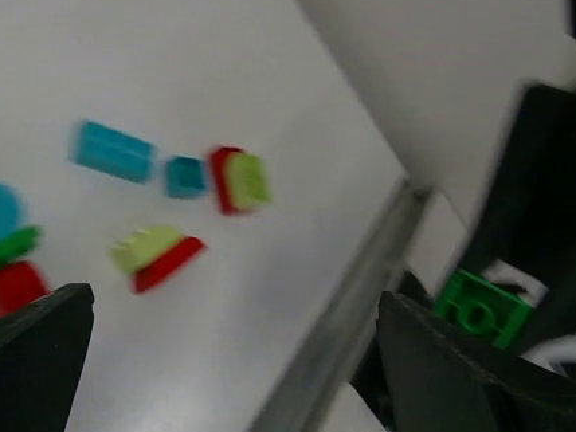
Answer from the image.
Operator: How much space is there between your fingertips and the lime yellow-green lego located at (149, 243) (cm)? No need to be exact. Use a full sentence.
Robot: The gap between the jaw tips and the lime yellow-green lego located at (149, 243) is about 26 cm.
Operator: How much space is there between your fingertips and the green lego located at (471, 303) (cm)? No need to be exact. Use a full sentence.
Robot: The gap between the jaw tips and the green lego located at (471, 303) is about 13 cm.
